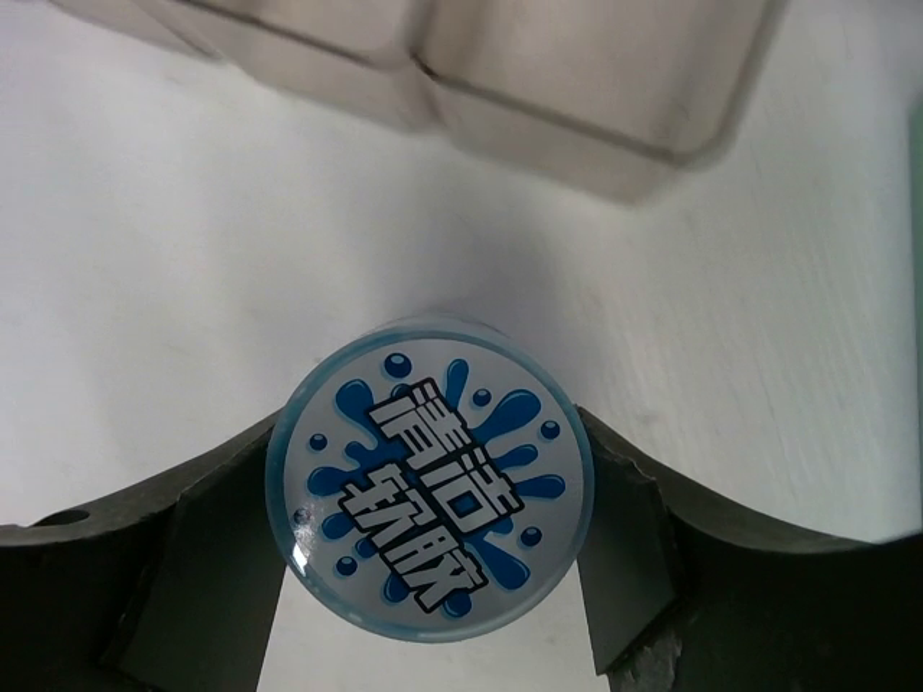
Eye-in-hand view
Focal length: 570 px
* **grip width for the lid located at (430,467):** 60mm
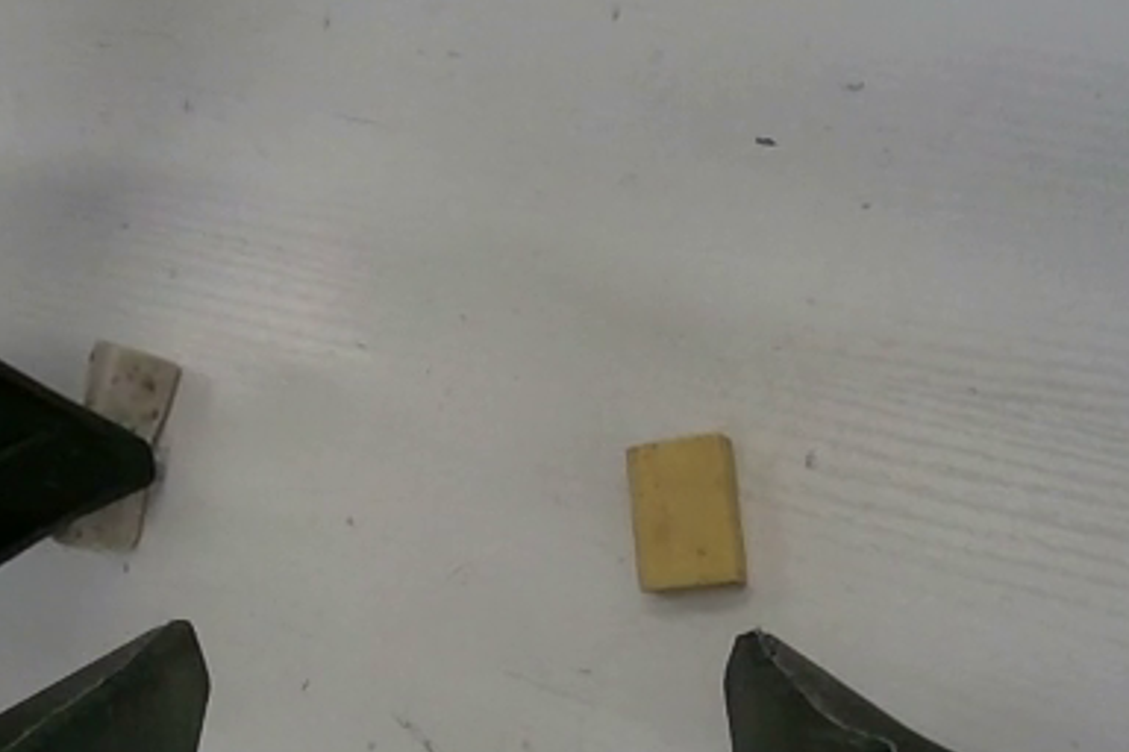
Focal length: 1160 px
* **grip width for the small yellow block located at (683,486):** 23mm
